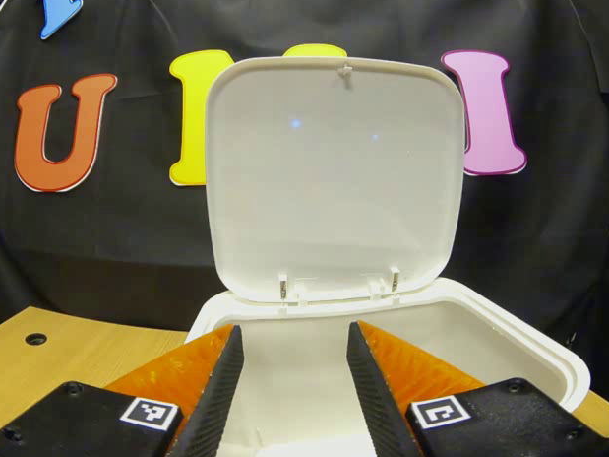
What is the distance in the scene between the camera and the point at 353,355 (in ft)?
0.439

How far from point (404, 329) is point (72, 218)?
24.73 inches

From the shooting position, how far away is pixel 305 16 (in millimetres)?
481

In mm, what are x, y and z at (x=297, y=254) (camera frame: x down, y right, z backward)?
(21, -5, -217)

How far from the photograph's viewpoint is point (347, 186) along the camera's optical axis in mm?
206

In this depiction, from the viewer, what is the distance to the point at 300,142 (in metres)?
0.193

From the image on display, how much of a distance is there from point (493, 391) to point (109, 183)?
0.639 meters

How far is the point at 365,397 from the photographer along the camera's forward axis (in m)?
0.101

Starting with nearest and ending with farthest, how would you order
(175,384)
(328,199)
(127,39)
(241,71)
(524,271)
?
(175,384) → (241,71) → (328,199) → (127,39) → (524,271)

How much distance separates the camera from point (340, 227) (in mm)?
214

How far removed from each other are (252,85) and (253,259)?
0.430 feet

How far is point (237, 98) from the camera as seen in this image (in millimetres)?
178

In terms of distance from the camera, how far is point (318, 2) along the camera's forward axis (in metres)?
0.475

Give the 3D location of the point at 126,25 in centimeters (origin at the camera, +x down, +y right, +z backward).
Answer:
(-48.4, -38.7, -45.9)

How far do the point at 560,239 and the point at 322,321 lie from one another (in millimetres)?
654

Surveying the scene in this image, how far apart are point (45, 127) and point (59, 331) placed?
488mm

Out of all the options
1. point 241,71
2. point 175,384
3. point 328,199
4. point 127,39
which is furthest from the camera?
point 127,39

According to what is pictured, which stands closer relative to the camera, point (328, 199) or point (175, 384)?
point (175, 384)

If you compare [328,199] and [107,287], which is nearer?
[328,199]

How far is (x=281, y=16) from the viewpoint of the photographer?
48.0cm

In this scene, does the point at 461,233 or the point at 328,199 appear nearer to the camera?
the point at 328,199

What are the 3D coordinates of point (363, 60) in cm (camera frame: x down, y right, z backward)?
(-12.5, 4.0, -17.8)

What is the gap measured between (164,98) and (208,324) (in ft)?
1.661
